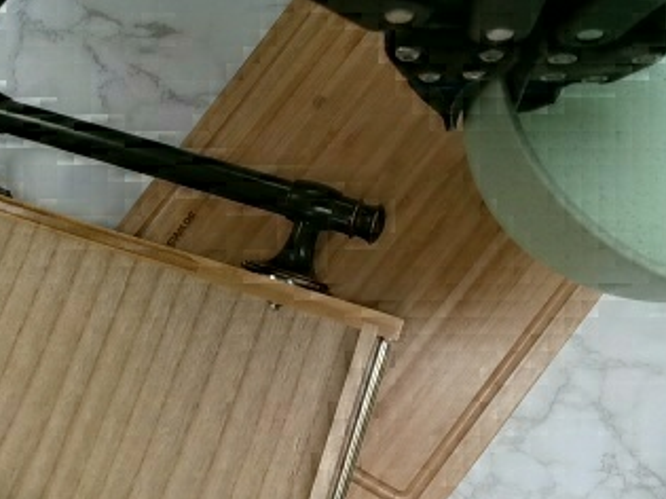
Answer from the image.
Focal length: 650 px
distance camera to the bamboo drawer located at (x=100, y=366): 45.1 cm
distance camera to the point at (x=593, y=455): 43.3 cm
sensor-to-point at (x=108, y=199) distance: 47.9 cm
